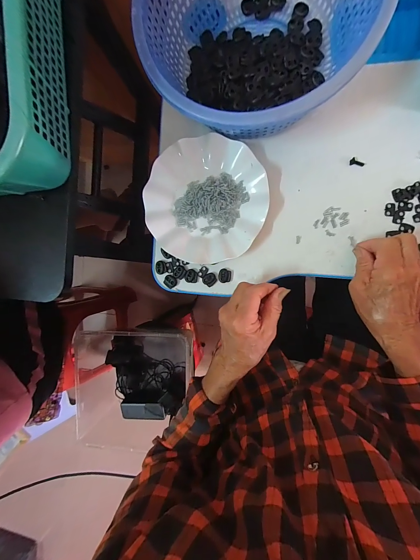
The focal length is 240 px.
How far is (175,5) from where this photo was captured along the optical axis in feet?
1.07

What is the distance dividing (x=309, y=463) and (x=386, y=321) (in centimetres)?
17.8

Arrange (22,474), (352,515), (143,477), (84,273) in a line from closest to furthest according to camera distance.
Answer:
1. (352,515)
2. (143,477)
3. (22,474)
4. (84,273)

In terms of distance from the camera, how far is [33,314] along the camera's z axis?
0.59 meters

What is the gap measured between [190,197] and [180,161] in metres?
0.06

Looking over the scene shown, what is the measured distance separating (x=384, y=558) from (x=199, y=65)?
57.2cm

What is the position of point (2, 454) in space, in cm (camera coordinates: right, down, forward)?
(-72.0, 60.5, 83.6)

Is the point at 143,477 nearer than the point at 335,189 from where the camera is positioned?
Yes

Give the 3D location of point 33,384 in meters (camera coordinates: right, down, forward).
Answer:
(-0.400, 0.237, 0.544)

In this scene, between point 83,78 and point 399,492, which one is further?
point 83,78

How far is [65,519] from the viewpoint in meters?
1.31

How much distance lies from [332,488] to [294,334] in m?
0.30

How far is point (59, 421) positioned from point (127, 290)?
0.57m

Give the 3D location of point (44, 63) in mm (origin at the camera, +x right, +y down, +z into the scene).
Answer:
(-174, -229, 254)

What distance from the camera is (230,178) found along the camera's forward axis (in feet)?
1.19

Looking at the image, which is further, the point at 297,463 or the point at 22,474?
the point at 22,474

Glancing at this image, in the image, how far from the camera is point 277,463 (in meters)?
0.28

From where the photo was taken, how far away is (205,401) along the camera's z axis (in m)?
0.34

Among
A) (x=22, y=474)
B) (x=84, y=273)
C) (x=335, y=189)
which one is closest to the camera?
(x=335, y=189)

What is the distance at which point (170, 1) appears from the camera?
31.6 centimetres

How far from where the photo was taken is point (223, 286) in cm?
37.1

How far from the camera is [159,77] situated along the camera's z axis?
0.908 feet

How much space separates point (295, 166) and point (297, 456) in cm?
37.3
